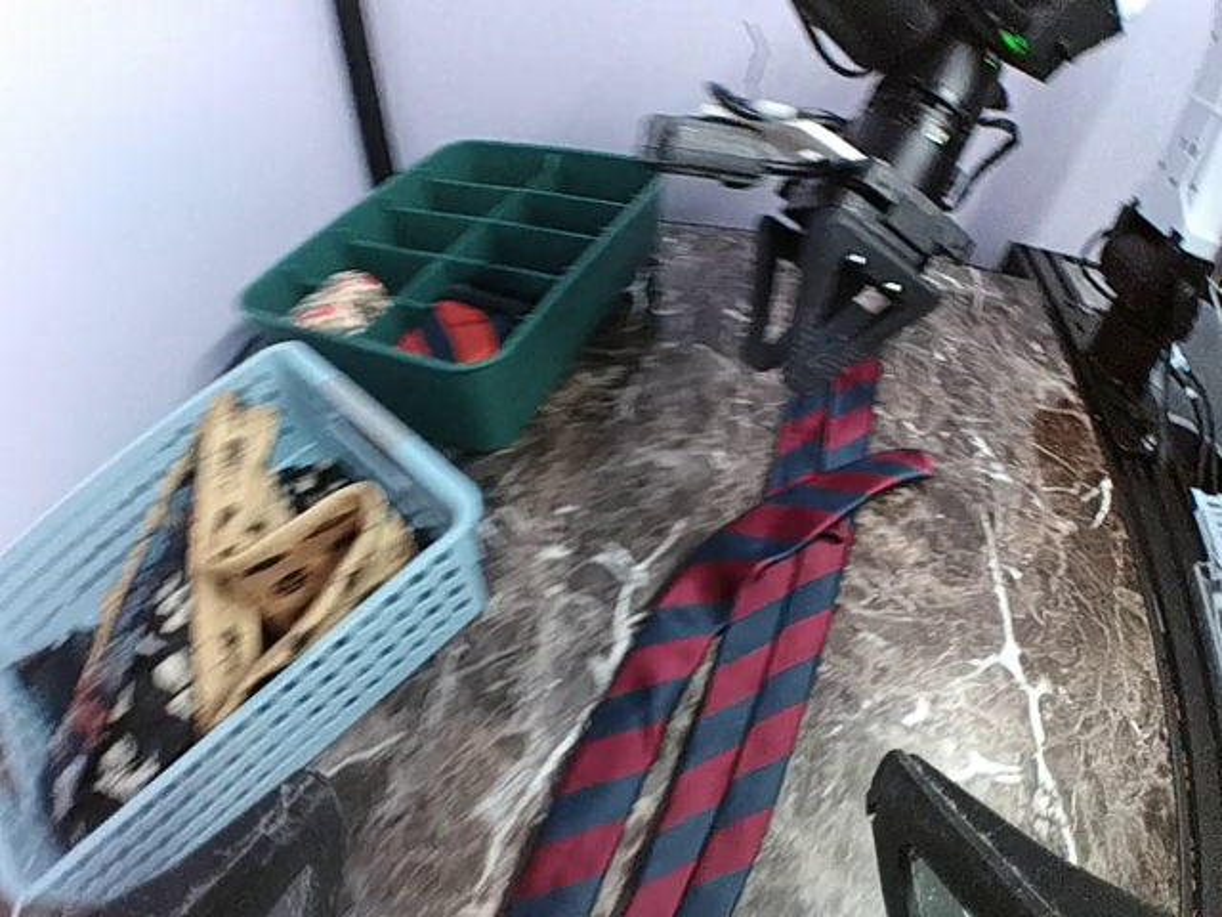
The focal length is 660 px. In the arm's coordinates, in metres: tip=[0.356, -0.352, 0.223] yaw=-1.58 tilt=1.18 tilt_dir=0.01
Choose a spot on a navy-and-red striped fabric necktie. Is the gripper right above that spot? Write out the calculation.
Navy-and-red striped fabric necktie: pixel (757, 587)
Spot straight below the gripper: (631, 908)
Gap right in the picture ≈ 0.074 m
Gap up in the picture ≈ 0.166 m
Picture right, in the arm's axes = (cos(yaw), sin(yaw)) = (cos(-1.58), sin(-1.58)) = (-0.009, -1.000)
Picture up, in the arm's axes = (-sin(yaw), cos(yaw)) = (1.000, -0.009)
Move = gap right · picture right + gap up · picture up = 0.074 · (-0.009, -1.000) + 0.166 · (1.000, -0.009) = (0.165, -0.075) m
Target = tip + move = (0.356, -0.352) + (0.165, -0.075) = (0.521, -0.427) m
Distance to move = √(0.165² + (-0.075)²) = 0.181 m
Lined up (within 0.02 m)? 0.181 ≥ 0.02, so no
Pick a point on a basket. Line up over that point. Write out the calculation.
Basket: pixel (58, 574)
Spot straight below the gripper: (631, 908)
Gap right in the picture ≈ -0.349 m
Gap up in the picture ≈ 0.141 m
Picture right, in the arm's axes = (cos(yaw), sin(yaw)) = (cos(-1.58), sin(-1.58)) = (-0.009, -1.000)
Picture up, in the arm's axes = (-sin(yaw), cos(yaw)) = (1.000, -0.009)
Move = gap right · picture right + gap up · picture up = -0.349 · (-0.009, -1.000) + 0.141 · (1.000, -0.009) = (0.144, 0.348) m
Target = tip + move = (0.356, -0.352) + (0.144, 0.348) = (0.500, -0.004) m
Distance to move = √(0.144² + 0.348²) = 0.377 m
Lined up already (within 0.02 m)? 0.377 ≥ 0.02, so no
